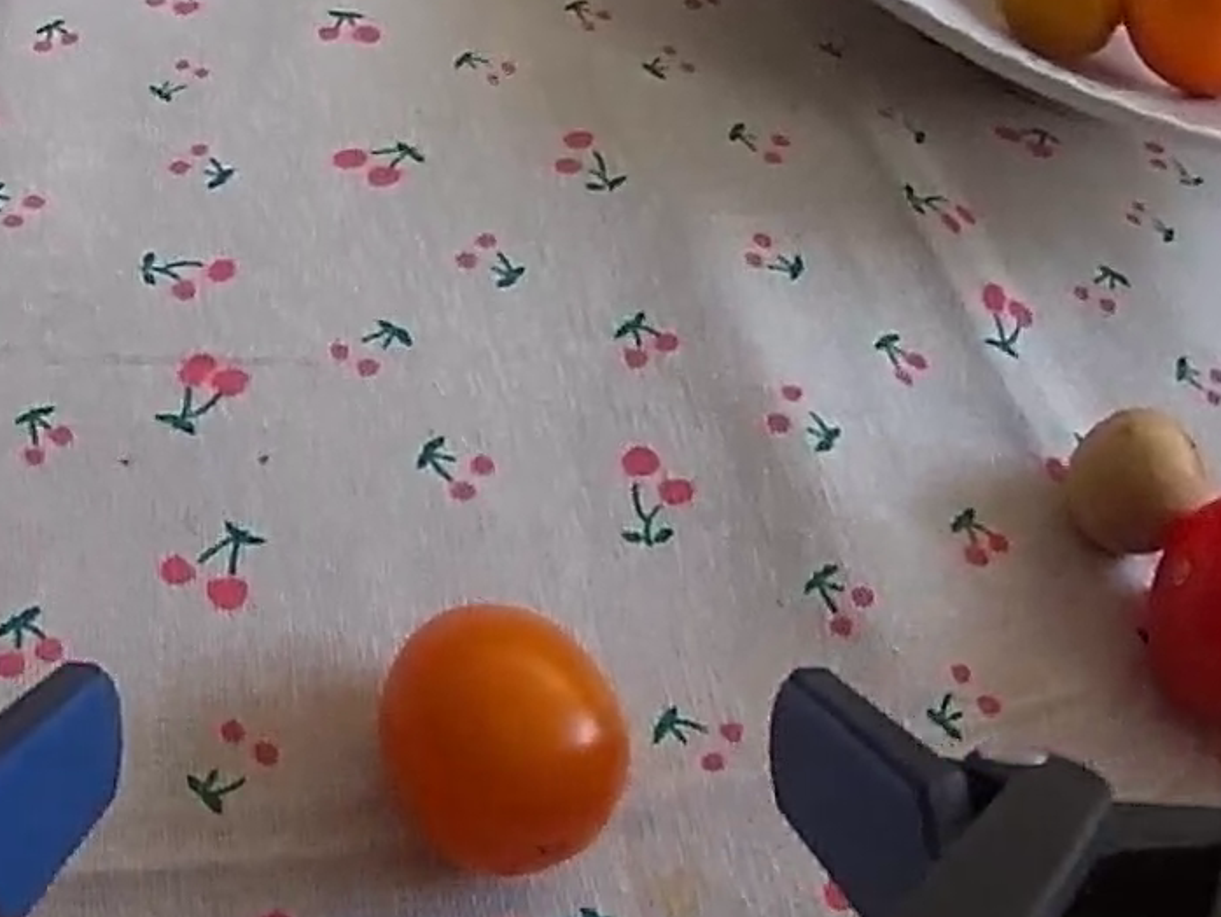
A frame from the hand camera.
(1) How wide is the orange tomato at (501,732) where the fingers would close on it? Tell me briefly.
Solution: Roughly 3.0 cm.
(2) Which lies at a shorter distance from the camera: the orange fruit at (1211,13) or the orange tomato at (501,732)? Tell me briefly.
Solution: The orange tomato is closest.
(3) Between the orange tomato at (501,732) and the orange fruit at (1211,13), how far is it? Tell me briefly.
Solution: Around 24.0 cm.
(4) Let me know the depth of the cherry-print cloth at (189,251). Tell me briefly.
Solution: Roughly 24.1 cm from the viewpoint.
